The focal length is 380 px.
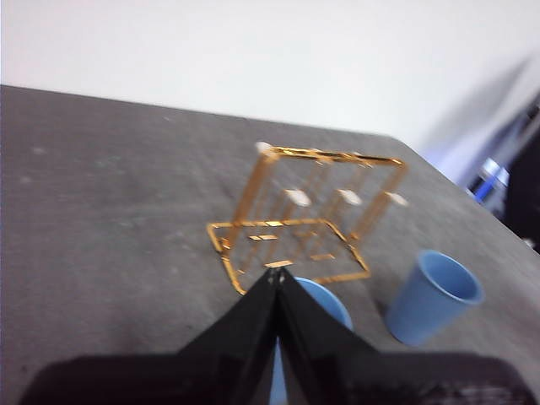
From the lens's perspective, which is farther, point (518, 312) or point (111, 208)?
point (518, 312)

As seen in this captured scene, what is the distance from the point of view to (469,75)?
44.18 inches

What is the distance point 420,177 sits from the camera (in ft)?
3.228

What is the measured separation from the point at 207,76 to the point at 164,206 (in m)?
0.356

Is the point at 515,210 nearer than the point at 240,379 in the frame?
No

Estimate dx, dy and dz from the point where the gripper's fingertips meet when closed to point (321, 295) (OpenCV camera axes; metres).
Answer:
(0.043, 0.061, 0.231)

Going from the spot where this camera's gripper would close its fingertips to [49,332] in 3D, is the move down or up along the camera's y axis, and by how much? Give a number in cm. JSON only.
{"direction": "down", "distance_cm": 9.0}

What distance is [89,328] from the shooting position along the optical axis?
0.364m

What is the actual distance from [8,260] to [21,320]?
0.075m

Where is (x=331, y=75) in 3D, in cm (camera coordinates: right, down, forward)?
(13.1, -30.4, 91.3)

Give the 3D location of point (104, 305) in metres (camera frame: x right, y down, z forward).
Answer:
(-0.173, 0.104, 0.388)

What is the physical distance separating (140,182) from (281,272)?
0.484 metres

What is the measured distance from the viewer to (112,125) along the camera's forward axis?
2.142 ft

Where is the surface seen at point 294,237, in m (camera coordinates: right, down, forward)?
(0.028, 0.054, 0.595)

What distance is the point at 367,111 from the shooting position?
3.451 feet

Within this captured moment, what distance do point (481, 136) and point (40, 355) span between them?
1457mm

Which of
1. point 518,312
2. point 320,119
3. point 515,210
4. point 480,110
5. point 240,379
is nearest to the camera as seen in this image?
point 240,379

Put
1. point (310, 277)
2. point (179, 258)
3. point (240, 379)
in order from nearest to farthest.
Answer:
point (240, 379) < point (179, 258) < point (310, 277)

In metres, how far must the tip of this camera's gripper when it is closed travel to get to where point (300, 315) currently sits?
0.039

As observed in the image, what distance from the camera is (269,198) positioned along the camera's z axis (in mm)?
656

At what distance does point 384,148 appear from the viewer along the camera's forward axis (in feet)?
3.489

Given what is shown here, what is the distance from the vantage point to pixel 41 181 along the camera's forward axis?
19.31 inches

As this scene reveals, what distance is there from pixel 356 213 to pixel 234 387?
678 millimetres

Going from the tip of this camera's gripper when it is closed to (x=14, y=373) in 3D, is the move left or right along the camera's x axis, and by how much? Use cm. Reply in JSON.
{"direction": "left", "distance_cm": 21.4}

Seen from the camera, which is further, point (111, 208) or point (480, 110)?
point (480, 110)

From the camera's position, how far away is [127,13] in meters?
0.641

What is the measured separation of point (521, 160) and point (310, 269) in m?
1.250
